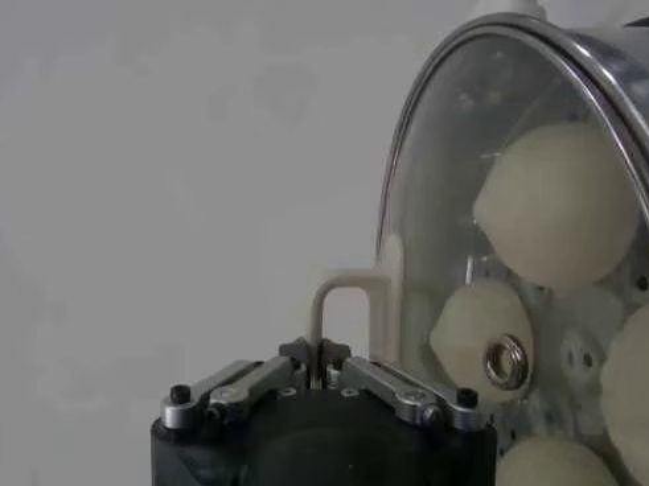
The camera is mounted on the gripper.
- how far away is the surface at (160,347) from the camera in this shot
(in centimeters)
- About 53.5 centimetres from the camera.
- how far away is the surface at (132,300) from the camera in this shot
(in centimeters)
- About 53.3 centimetres from the camera.
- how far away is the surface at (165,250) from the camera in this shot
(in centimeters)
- About 54.1 centimetres from the camera.
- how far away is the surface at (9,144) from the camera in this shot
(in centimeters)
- About 52.4 centimetres from the camera.
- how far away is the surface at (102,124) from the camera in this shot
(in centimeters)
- About 53.8 centimetres from the camera.
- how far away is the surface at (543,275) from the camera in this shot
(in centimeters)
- About 19.6 centimetres from the camera.
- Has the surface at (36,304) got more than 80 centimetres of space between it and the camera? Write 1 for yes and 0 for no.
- 0
